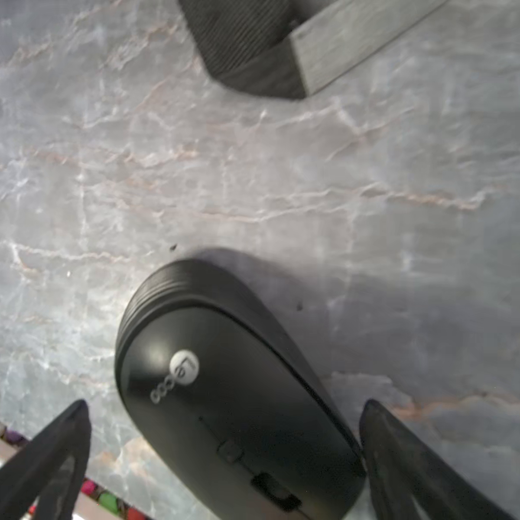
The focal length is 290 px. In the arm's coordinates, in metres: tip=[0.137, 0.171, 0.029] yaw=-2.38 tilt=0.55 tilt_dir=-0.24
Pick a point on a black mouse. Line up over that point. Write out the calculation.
Black mouse: at (230, 407)
Where the gripper would land: (221, 422)
Offset right in the picture ~ 0.005 m
Offset up in the picture ~ 0.009 m
Picture right, in the arm's axes = (cos(yaw), sin(yaw)) = (cos(-2.38), sin(-2.38)) = (-0.724, -0.690)
Picture up, in the arm's axes = (-sin(yaw), cos(yaw)) = (0.690, -0.724)
Move = offset right * picture right + offset up * picture up = 0.005 * (-0.724, -0.690) + 0.009 * (0.690, -0.724) = (0.003, -0.010) m
Target = tip + move = (0.137, 0.171) + (0.003, -0.010) = (0.140, 0.161) m
Distance to move = sqrt(0.003**2 + (-0.010)**2) = 0.010 m
Lined up to begin with (within 0.02 m)? 0.010 < 0.02, so yes
